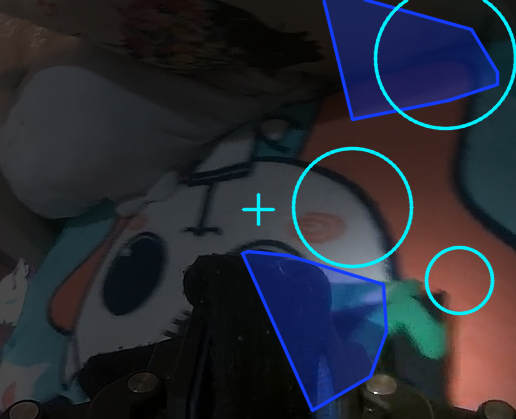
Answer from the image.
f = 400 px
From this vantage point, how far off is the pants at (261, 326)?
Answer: Measured from the camera, the pants at (261, 326) is 10.0 cm away.
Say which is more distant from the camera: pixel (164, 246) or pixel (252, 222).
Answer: Of the pair pixel (164, 246) and pixel (252, 222), the one farther out is pixel (164, 246).
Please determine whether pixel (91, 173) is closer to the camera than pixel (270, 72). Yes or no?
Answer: No
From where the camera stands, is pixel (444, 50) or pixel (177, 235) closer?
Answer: Comparing how far pixel (444, 50) and pixel (177, 235) are from the camera, the nearer is pixel (444, 50).
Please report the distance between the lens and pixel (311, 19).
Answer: Pixel (311, 19) lies at roughly 24.3 cm from the camera.
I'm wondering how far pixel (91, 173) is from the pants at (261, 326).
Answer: Straight-line distance, the pants at (261, 326) to pixel (91, 173): 36.4 cm.
